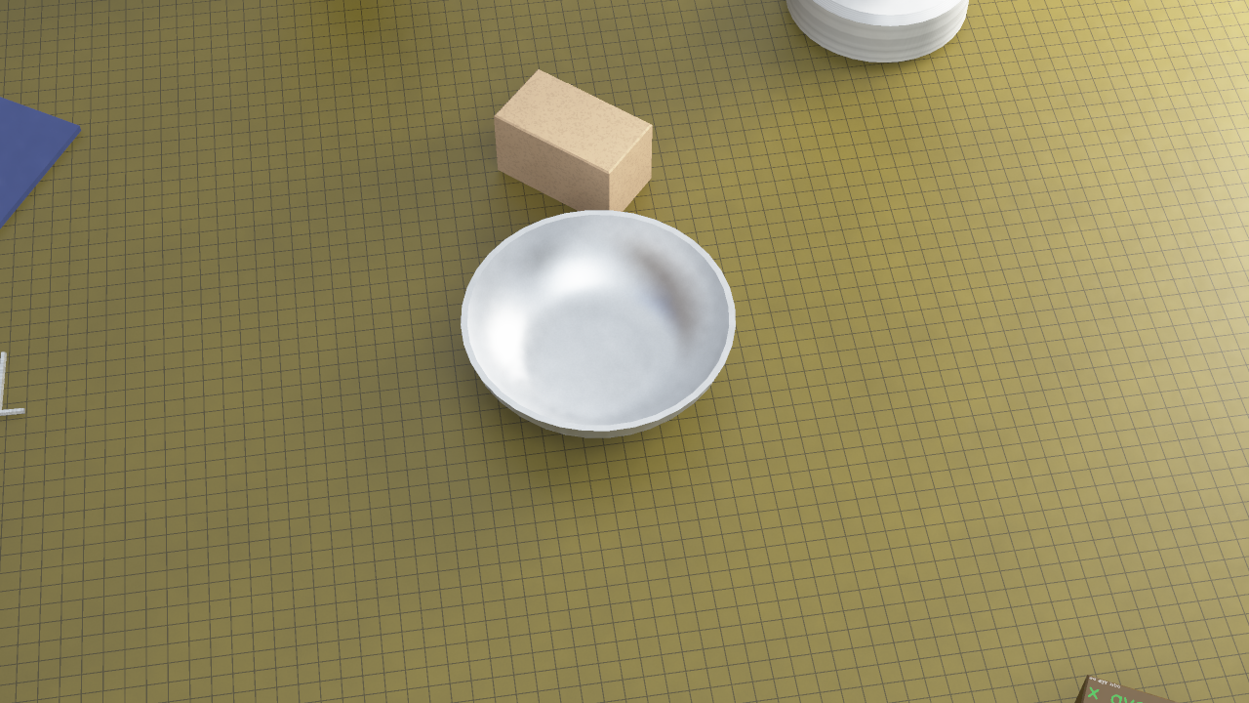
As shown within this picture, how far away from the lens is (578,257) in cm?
91.7

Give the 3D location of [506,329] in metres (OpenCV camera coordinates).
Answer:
(-0.056, -0.010, 0.899)

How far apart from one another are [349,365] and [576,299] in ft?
0.370

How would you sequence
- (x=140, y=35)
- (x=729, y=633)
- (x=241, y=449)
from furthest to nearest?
1. (x=140, y=35)
2. (x=241, y=449)
3. (x=729, y=633)

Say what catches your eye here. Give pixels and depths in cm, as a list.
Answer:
- box (573, 145): 92.5 cm

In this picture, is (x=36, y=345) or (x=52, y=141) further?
(x=52, y=141)

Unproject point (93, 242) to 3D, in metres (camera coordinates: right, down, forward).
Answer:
(-0.264, -0.054, 0.942)

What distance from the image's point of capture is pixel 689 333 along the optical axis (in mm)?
899

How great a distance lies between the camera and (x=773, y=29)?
1.030 m

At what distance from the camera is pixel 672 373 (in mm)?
891

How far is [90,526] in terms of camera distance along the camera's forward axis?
848 millimetres

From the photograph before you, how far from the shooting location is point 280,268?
934 mm

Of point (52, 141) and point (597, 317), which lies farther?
point (52, 141)

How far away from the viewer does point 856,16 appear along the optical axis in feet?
3.248

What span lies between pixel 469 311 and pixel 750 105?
0.703 feet

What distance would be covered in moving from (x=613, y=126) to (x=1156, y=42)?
12.31 inches

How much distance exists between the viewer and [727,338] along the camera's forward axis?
0.866 meters

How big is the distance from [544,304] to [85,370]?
220mm
